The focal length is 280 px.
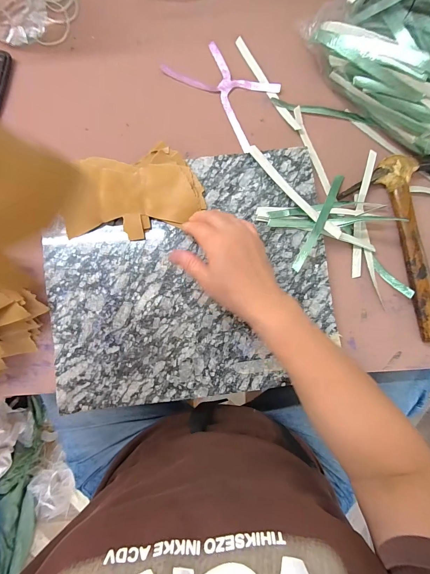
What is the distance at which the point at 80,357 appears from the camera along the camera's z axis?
0.345m

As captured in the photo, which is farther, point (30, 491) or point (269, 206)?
point (30, 491)

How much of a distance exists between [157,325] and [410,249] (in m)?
0.332

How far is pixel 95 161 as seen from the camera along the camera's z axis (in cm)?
34.6

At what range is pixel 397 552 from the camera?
0.638ft

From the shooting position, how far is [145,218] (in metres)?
0.355

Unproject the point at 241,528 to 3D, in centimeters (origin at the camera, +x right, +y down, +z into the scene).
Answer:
(2.0, 17.7, 20.0)

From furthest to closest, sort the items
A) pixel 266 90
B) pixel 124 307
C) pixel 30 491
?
1. pixel 30 491
2. pixel 266 90
3. pixel 124 307

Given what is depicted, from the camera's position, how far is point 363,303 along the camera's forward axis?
0.365 meters

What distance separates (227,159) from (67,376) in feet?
1.116

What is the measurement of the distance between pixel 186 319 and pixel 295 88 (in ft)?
1.141

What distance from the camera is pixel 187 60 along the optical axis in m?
0.400

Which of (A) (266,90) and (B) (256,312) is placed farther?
(A) (266,90)

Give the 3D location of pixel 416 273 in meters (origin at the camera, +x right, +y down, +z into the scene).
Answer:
(0.252, -0.016, 0.351)

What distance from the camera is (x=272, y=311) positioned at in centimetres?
27.1

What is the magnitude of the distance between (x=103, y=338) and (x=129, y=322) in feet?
0.123

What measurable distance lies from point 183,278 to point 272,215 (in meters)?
0.136

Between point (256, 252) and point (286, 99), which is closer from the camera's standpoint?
point (256, 252)

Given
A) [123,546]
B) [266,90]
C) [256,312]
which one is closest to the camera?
[123,546]

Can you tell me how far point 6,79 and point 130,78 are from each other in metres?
0.173

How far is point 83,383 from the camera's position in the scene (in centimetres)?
34.1

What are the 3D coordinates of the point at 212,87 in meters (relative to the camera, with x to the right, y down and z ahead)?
(-0.004, -0.274, 0.395)

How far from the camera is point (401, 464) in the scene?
0.768ft
